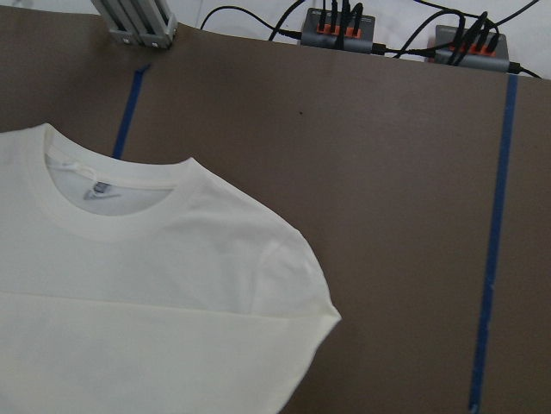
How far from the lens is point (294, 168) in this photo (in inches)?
16.20

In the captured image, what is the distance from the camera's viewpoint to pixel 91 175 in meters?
0.417

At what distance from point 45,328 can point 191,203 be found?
18.7 cm

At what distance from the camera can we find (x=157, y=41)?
1.429ft

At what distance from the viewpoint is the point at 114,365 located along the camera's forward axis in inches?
15.08

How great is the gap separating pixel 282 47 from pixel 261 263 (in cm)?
23.4

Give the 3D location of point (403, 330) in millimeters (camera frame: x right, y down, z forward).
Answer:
(121, 119, 381)

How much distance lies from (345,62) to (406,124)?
0.094 m

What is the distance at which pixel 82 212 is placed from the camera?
0.411m

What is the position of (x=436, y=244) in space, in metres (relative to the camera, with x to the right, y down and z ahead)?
(0.159, 0.038, 0.394)

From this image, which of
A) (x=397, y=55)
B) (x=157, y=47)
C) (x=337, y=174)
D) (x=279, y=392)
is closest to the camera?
(x=279, y=392)

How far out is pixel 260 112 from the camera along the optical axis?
423mm

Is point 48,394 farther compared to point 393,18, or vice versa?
point 393,18

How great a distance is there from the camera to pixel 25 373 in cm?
38.3

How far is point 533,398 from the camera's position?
36.6 centimetres

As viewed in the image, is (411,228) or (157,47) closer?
(411,228)

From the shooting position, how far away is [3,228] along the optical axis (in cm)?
41.0

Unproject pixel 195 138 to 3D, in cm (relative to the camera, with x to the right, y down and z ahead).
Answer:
(-8.5, -7.1, 42.0)

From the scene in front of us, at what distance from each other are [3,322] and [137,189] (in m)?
0.184

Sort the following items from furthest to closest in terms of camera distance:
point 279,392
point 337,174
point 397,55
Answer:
1. point 397,55
2. point 337,174
3. point 279,392

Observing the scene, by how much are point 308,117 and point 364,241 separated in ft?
0.464

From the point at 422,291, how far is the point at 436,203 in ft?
0.294

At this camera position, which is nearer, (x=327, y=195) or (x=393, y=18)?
(x=327, y=195)
